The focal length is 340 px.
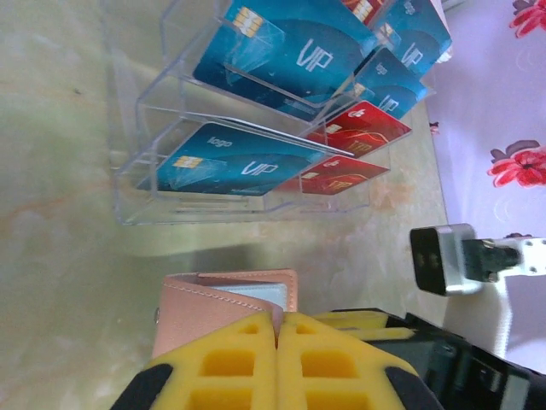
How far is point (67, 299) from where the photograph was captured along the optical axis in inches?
4.91

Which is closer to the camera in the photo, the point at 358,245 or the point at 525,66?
the point at 358,245

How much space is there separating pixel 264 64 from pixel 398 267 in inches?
12.41

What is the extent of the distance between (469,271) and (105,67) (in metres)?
0.217

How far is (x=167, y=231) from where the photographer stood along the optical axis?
16.3 cm

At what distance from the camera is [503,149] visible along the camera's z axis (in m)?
0.613

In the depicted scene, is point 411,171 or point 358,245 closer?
point 358,245

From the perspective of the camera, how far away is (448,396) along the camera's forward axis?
0.166 metres

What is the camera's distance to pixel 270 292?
0.531 ft

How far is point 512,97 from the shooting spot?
61.0 cm

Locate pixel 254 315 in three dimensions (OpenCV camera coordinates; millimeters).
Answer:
(-5, 27, 82)

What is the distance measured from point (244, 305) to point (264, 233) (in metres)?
0.122

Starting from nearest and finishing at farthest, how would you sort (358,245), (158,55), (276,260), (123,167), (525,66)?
(123,167), (158,55), (276,260), (358,245), (525,66)

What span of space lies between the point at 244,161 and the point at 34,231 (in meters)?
0.089

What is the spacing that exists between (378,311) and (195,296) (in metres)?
0.163

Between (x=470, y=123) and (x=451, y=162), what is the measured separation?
82 millimetres

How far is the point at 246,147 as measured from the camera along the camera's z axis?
0.487 feet

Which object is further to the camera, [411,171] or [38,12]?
[411,171]

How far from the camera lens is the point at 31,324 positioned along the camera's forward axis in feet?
0.377

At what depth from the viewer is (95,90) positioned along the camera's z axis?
0.148m

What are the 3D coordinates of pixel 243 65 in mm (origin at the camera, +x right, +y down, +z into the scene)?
(-12, -57, 137)

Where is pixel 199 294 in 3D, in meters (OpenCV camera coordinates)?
(-0.024, 0.029, 0.107)

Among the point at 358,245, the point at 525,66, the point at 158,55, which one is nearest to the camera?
the point at 158,55
